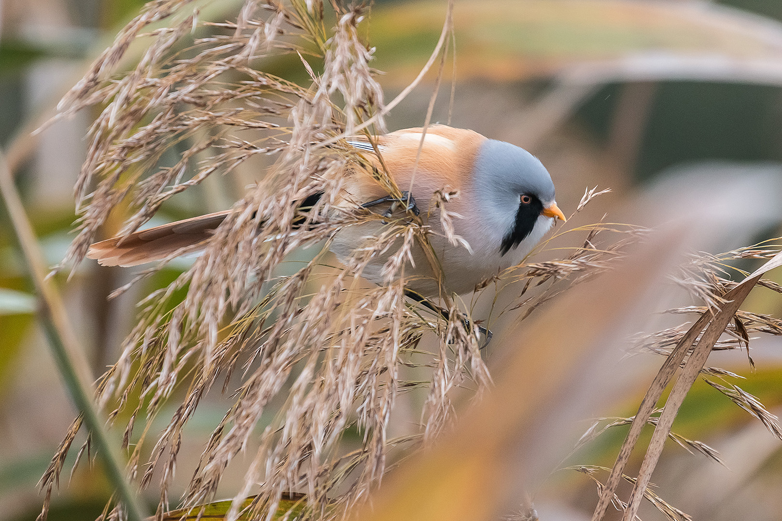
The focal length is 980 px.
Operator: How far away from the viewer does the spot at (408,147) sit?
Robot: About 31.1 cm.
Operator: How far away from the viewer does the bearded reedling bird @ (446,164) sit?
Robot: About 31.0 cm.
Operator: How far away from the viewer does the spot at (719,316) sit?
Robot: About 22.4 cm.
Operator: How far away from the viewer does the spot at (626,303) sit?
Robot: About 17.1 cm.
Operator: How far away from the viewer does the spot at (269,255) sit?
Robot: About 22.5 cm.
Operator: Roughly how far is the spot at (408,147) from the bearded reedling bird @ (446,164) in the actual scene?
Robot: About 1.4 cm.
